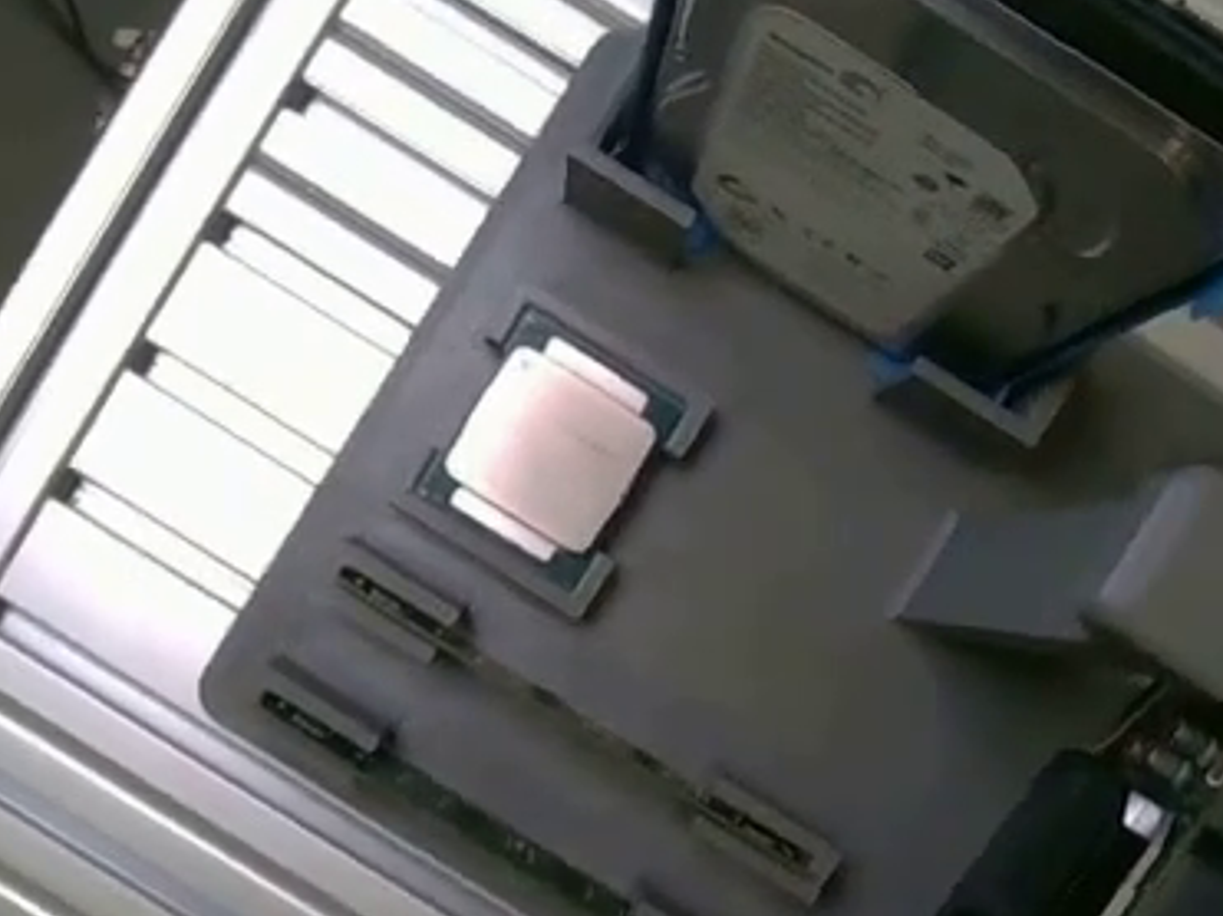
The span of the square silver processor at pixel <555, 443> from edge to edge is 1.7 inches.
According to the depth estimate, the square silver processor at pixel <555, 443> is 12.5 inches from the camera.
